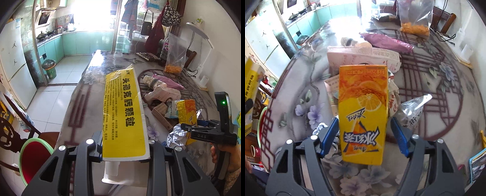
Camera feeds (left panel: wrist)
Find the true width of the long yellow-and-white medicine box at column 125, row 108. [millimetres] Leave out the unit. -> 38
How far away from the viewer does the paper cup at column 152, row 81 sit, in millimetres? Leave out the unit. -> 339
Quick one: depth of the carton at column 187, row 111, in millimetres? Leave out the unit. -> 207
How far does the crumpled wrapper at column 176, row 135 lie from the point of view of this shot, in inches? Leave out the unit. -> 7.6
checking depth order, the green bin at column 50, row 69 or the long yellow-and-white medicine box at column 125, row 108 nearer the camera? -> long yellow-and-white medicine box
